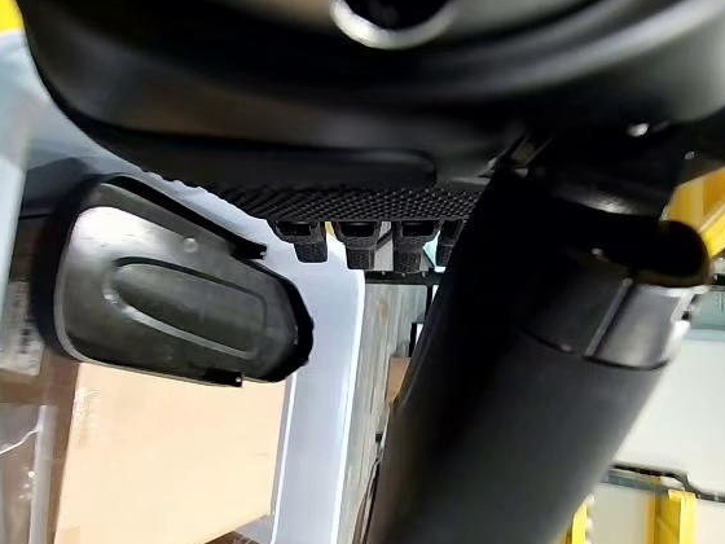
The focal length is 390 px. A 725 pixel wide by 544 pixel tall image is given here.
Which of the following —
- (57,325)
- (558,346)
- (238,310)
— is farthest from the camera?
(238,310)

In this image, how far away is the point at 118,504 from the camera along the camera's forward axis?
0.324m

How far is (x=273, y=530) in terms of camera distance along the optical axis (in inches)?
19.06

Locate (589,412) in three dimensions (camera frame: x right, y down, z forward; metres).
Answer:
(0.036, 0.022, 0.059)

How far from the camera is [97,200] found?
0.960ft

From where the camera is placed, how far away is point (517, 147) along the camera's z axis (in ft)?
0.188

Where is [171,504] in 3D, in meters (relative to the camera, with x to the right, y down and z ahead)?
(-0.181, 0.221, 0.373)

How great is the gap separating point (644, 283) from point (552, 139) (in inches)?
0.92

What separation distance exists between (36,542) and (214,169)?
1.157ft

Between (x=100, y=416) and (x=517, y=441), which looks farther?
(x=100, y=416)

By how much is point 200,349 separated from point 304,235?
28.8 centimetres

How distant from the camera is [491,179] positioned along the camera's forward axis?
6.3cm

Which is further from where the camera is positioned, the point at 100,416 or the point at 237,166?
the point at 100,416

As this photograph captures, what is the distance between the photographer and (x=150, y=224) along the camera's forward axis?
33.0 cm

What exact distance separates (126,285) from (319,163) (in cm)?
30.4

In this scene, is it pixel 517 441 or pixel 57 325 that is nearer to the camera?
pixel 517 441

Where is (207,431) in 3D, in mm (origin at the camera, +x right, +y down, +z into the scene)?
(-160, 167, 410)

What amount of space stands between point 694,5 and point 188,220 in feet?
1.207

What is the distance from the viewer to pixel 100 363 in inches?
11.56

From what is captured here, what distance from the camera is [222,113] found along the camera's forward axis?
0.193ft

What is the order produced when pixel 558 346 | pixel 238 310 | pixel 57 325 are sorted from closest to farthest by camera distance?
pixel 558 346, pixel 57 325, pixel 238 310

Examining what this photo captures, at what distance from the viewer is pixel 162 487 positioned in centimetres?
36.3

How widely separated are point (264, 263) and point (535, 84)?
45.1 centimetres
